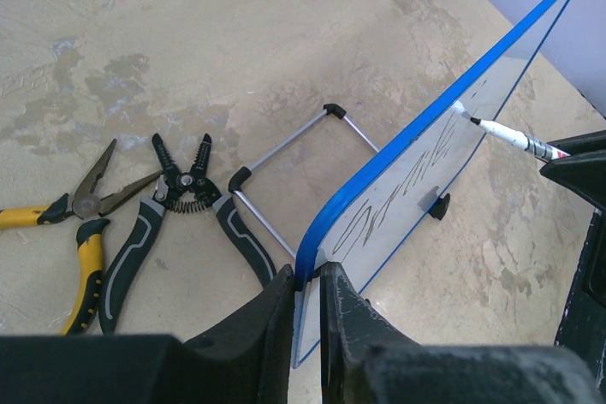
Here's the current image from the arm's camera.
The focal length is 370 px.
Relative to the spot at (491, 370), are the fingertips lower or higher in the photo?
Higher.
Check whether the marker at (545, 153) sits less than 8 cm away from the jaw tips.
No.
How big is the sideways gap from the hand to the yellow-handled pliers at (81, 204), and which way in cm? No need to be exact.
Left by 18 cm.
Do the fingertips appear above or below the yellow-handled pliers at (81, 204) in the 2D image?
Below.
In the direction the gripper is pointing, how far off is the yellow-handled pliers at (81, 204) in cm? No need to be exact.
10 cm.
